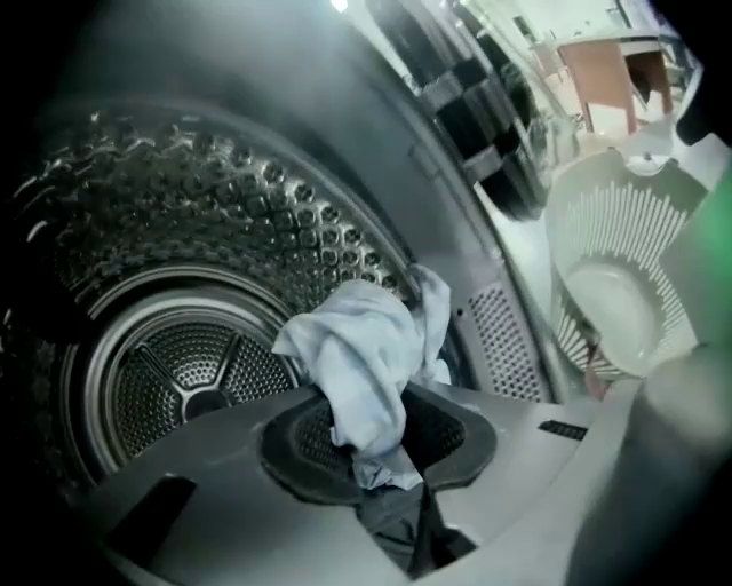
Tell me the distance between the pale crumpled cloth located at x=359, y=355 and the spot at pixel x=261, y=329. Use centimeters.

Just about 38 cm.

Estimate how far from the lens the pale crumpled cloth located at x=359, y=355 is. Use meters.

I'd say 0.08 m.

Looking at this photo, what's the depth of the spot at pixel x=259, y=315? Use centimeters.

Approximately 36 cm.

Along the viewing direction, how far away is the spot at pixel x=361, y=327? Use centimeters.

About 9 cm from the camera.

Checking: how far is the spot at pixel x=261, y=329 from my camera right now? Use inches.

It's 14 in away.

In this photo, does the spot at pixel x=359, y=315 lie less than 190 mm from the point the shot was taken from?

Yep

